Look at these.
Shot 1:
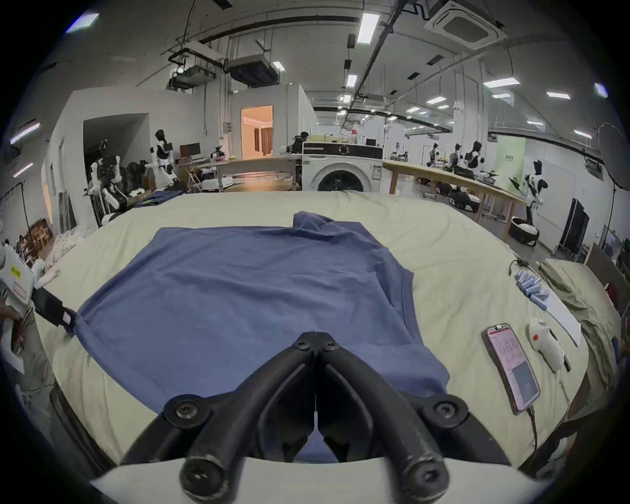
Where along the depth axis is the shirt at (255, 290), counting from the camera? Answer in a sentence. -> The camera is 283 mm from the shirt at (255, 290).
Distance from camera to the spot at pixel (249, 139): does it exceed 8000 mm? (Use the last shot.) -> no
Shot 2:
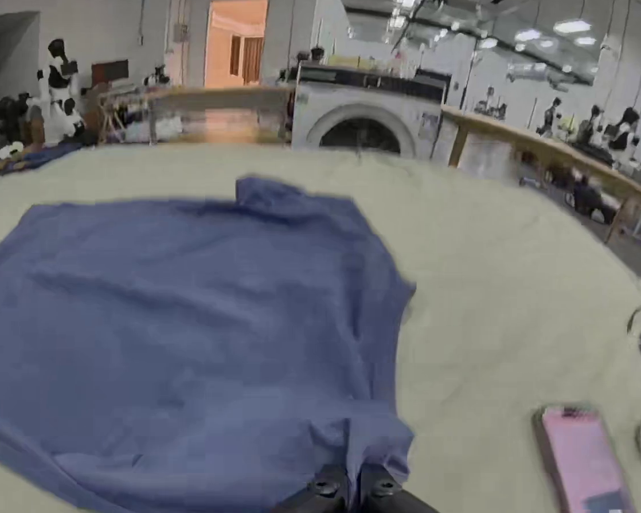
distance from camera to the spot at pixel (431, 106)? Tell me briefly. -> 1210 mm or so.
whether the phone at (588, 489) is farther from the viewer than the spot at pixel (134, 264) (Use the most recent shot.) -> no
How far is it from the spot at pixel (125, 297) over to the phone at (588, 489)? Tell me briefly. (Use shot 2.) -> About 444 mm.
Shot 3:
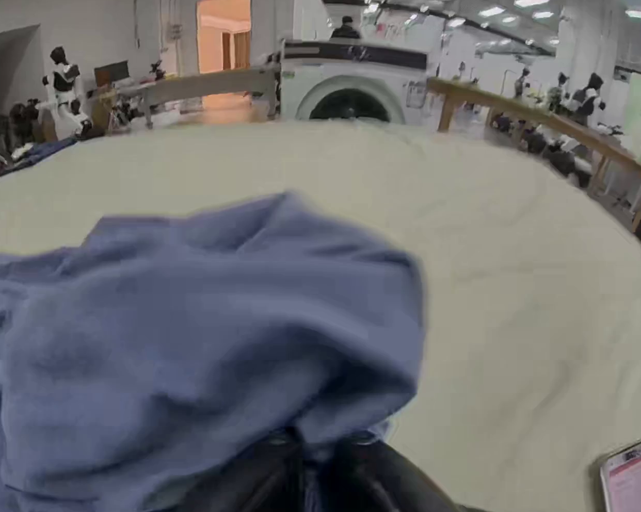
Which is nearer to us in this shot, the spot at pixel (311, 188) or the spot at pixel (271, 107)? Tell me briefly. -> The spot at pixel (311, 188), by the look of it.
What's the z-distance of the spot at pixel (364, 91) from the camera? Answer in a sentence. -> Its depth is about 1089 mm.
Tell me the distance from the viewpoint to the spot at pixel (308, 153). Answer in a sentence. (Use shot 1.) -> I'd estimate 1210 mm.
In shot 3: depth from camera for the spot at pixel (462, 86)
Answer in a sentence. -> It's 989 mm away.
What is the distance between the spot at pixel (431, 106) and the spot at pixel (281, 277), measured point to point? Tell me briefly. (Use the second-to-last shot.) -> Around 1190 mm.
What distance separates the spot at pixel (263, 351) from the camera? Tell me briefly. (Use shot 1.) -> About 200 mm.
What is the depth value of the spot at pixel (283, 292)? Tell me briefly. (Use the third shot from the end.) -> Looks like 282 mm.
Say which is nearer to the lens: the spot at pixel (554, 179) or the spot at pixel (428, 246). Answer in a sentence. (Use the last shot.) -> The spot at pixel (428, 246) is the nearer one.
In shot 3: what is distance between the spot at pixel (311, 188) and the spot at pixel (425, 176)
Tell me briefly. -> approx 188 mm
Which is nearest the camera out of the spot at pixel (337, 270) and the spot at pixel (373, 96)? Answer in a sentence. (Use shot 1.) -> I'd say the spot at pixel (337, 270).
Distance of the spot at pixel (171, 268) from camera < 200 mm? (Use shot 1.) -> no
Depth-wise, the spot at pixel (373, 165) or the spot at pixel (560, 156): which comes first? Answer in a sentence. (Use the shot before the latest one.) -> I'd say the spot at pixel (373, 165).
